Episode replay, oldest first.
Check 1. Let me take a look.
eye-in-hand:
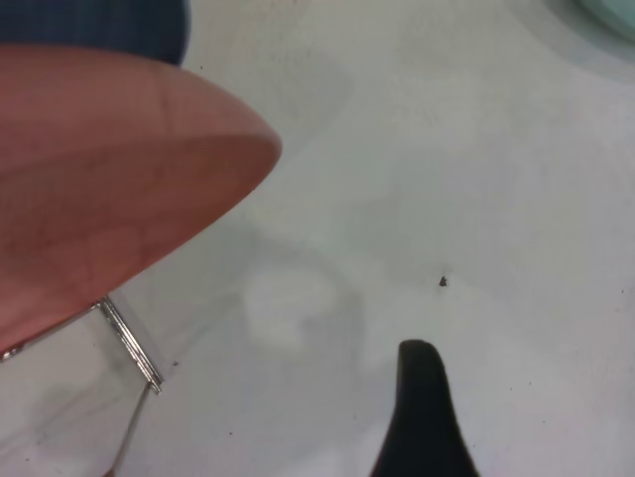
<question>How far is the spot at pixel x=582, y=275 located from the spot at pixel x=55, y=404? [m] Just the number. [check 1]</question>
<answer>0.256</answer>
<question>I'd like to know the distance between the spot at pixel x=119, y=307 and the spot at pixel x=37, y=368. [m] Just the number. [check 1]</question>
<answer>0.037</answer>
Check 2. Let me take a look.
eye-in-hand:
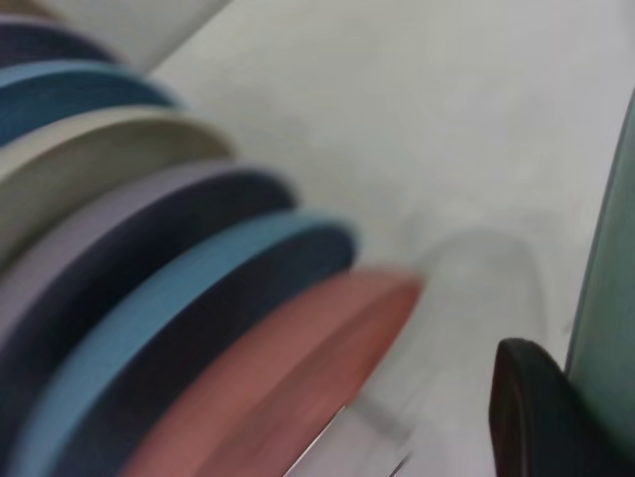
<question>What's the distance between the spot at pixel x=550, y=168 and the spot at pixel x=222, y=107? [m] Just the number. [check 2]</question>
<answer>0.236</answer>
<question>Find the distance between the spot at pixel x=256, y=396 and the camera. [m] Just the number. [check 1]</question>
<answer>0.262</answer>
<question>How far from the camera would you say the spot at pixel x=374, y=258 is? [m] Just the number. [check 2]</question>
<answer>0.405</answer>
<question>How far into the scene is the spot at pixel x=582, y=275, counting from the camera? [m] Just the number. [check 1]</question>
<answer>0.318</answer>
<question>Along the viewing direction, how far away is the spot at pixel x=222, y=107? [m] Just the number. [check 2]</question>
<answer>0.441</answer>
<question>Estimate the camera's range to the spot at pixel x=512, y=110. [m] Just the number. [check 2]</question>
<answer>0.440</answer>
